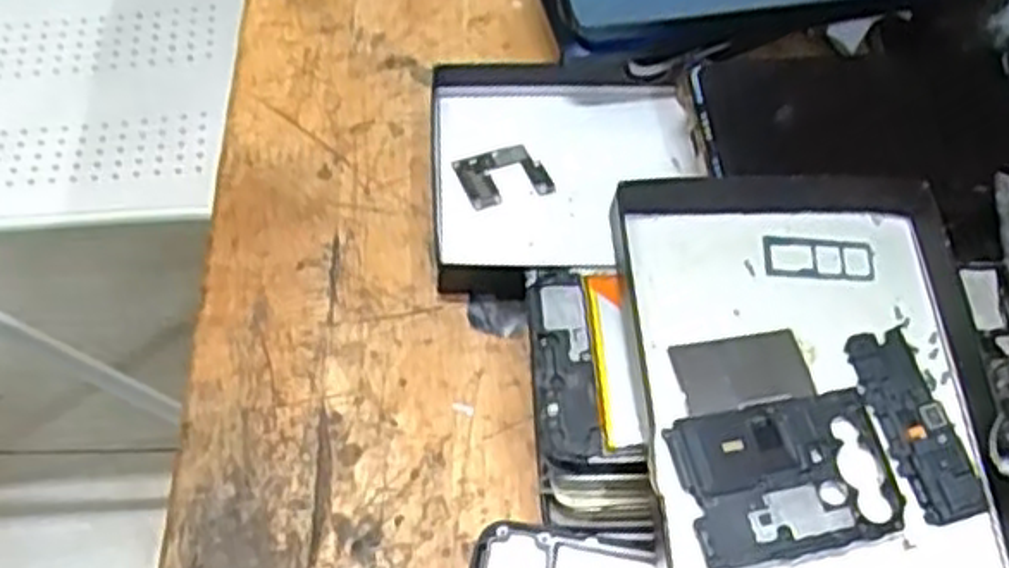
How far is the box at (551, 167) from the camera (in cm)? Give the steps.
Edge pixels: (430, 171), (706, 171)
Actual span ≈ 10.6 cm
Span in the image = 706 - 430 = 276 px
Focal length ≈ 1050 px
Distance = focal length × actual span / span in the image = 1050 × 10.6 / 276 = 40.3 cm
